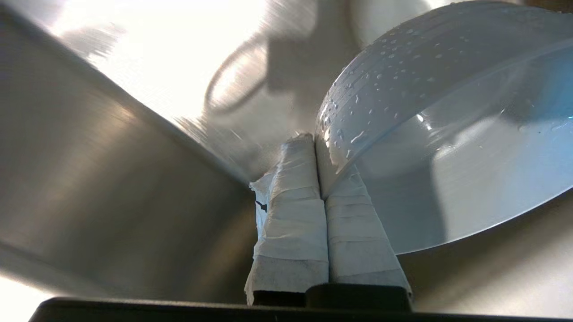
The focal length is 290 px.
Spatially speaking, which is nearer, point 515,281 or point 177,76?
point 515,281

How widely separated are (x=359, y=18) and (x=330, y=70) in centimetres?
6.1

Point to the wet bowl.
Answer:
(447, 134)

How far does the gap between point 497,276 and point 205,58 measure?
0.321 metres

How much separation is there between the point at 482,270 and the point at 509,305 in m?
0.045

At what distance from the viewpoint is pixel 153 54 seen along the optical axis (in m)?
0.293

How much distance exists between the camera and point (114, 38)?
0.282m

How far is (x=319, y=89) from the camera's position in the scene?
34.2cm

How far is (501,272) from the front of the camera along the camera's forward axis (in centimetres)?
20.5

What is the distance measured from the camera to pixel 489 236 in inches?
8.67

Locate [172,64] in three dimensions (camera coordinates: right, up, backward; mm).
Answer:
(-121, 102, -301)

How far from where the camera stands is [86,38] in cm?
27.8

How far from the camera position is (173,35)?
0.288 m

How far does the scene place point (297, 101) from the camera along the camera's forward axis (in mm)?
344

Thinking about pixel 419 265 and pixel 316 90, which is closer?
pixel 419 265

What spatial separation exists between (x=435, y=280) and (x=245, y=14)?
0.982 feet

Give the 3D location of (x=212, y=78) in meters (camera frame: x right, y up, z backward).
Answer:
(-0.084, 0.092, -0.317)
